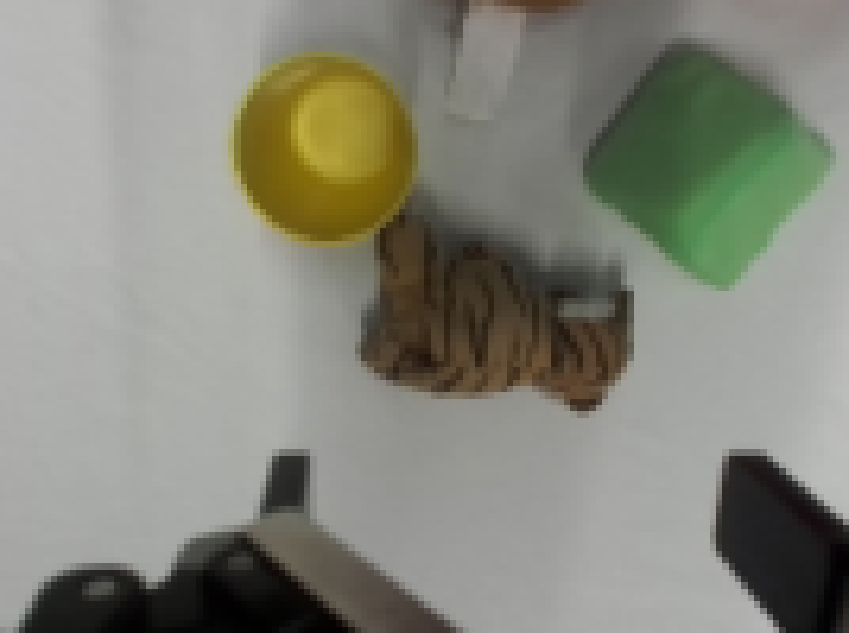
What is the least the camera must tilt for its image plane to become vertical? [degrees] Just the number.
72
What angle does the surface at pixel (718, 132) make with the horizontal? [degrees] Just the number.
36
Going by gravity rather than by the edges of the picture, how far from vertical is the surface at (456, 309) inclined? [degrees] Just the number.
47
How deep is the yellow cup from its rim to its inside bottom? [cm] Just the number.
7
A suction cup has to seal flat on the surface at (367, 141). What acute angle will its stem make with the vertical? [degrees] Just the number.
6
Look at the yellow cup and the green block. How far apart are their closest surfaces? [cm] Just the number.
8
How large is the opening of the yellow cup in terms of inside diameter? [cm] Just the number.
7
